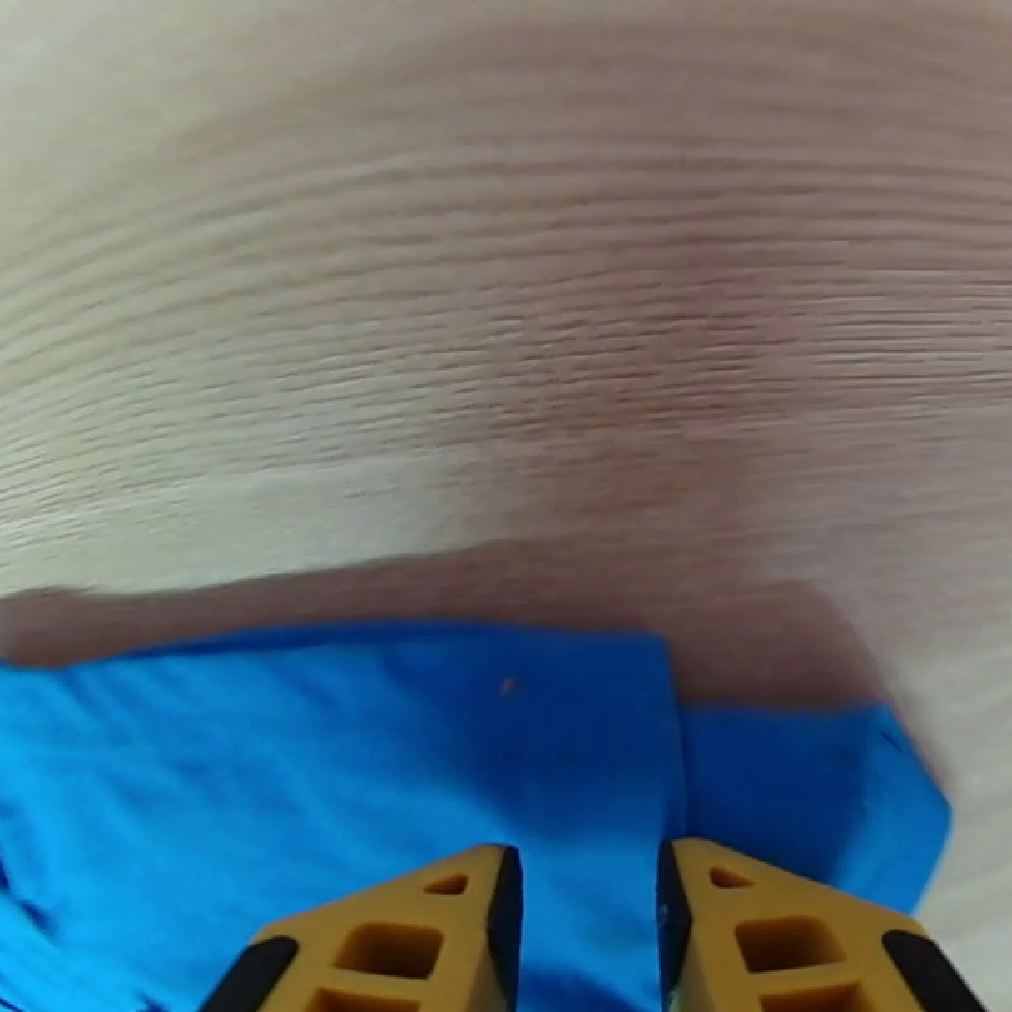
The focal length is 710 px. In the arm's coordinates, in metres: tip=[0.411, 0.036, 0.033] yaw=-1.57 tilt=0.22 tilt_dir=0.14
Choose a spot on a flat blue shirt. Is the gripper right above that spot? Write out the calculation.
Flat blue shirt: pixel (308, 781)
Spot straight below the gripper: (595, 807)
Offset right in the image ≈ -0.050 m
Offset up in the image ≈ 0.000 m
Image right, in the arm's axes = (cos(yaw), sin(yaw)) = (cos(-1.57), sin(-1.57)) = (0.001, -1.000)
Image up, in the arm's axes = (-sin(yaw), cos(yaw)) = (1.000, 0.001)
Move = offset right × image right + offset up × image up = -0.050 × (0.001, -1.000) + 0.000 × (1.000, 0.001) = (0.000, 0.050) m
Target = tip + move = (0.411, 0.036) + (0.000, 0.050) = (0.411, 0.086) m
Distance to move = √(0.000² + 0.050²) = 0.050 m
Lined up (within 0.02 m)? 0.050 ≥ 0.02, so no
